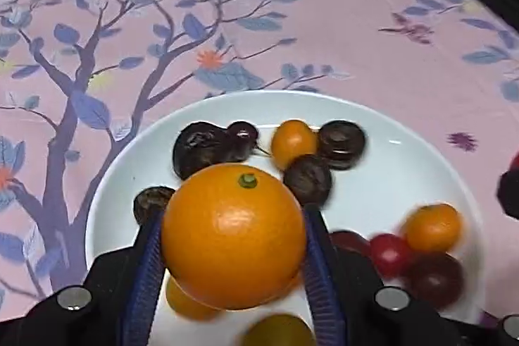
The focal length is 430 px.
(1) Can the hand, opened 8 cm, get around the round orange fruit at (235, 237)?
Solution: yes
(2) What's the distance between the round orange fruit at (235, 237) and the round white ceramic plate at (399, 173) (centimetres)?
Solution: 25.7
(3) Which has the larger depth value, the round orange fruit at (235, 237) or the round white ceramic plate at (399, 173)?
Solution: round white ceramic plate
